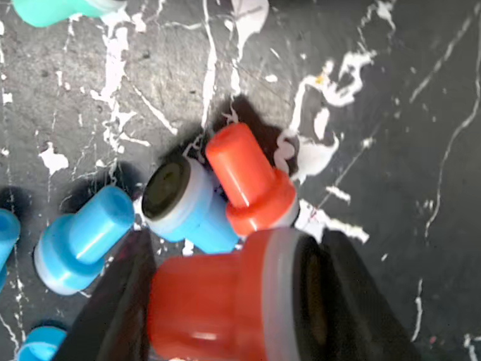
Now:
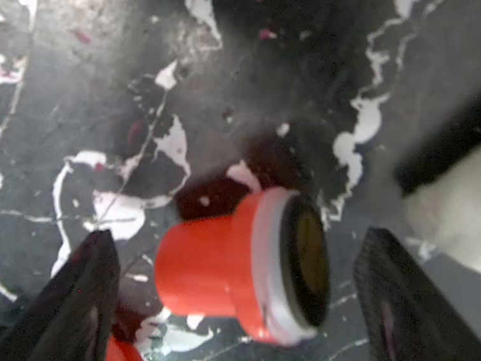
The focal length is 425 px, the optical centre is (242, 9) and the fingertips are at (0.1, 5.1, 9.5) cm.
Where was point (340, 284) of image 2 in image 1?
[430, 44]
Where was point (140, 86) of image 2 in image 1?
out of view
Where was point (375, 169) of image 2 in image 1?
out of view
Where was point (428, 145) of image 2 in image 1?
out of view
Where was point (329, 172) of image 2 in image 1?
out of view
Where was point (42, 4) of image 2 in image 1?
out of view
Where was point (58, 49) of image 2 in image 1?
out of view
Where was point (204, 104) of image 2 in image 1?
out of view
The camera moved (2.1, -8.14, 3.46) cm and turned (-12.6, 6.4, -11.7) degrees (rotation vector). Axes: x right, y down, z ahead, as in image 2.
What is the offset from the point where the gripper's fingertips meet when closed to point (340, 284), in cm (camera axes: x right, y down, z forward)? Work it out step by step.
Match in image 1: (430, 44)
Lens distortion: small
Without the rotation = (430, 44) rotated by (12.6, -6.4, 11.7) degrees = (374, -18)
Shift in y = -18 − 284 = -302 px
Pixels from centre = -18 − 9 = -27 px
Depth = (focal length × move down − pixels from centre × move ahead) ÷ shift = (425 × (-8.14) − (-27) × 3.46) ÷ (-302) = (-3459.5 − (-93.42)) ÷ (-302) = -3366.08 ÷ (-302) = 11.1 cm
Right of the camera ≈ 2.6 cm
Down from the camera ≈ 6.7 cm
Offset = (right, down, depth) − fingertips = (2.6, 6.7, 11.1) − (0.1, 5.1, 9.5) = (2.5, 1.6, 1.6) cm
Between the fingers? no
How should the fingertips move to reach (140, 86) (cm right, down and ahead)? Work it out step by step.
Match in image 1: out of view, so can't triangulate
Depth by eye ≈ 8.5 cm
Right of the camera ≈ -2.0 cm
Down from the camera ≈ 1.4 cm
Offset = (right, down, depth) − fingertips = (-2.0, 1.4, 8.5) − (0.1, 5.1, 9.5) = (-2.1, -3.7, -1.0) cm
Between the fingers? no
